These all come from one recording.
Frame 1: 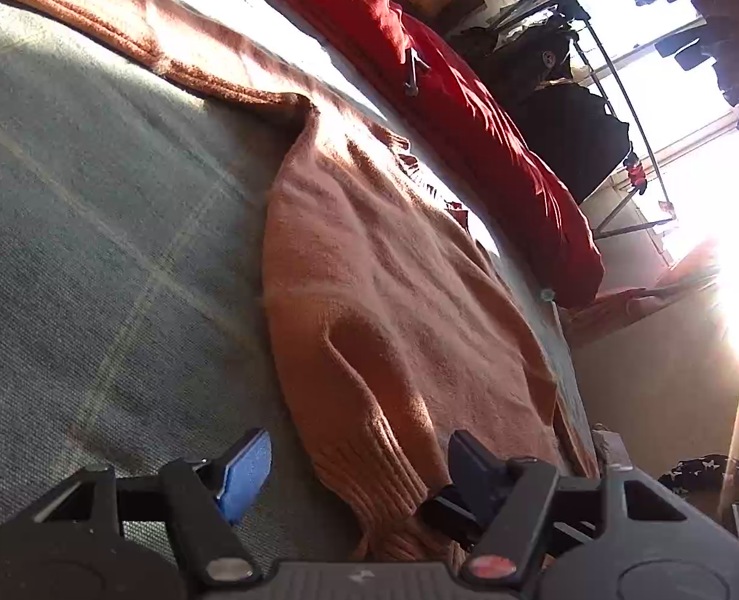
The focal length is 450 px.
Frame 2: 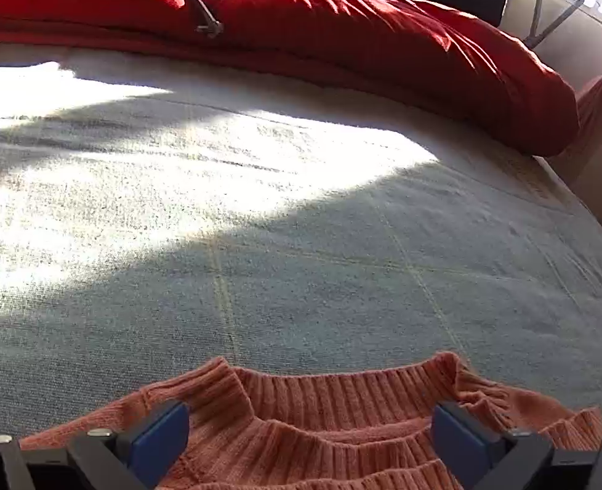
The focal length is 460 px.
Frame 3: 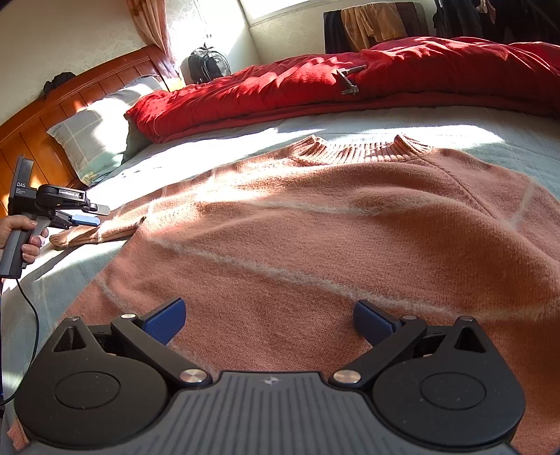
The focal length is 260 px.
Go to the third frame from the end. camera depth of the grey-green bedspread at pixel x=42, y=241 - 141 millimeters
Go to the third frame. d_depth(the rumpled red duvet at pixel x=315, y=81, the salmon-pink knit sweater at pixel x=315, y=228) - 303 millimeters
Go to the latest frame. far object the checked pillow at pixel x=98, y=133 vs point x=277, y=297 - the checked pillow at pixel x=98, y=133
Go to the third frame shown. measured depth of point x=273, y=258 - 209 millimeters
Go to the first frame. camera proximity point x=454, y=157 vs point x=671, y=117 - point x=454, y=157
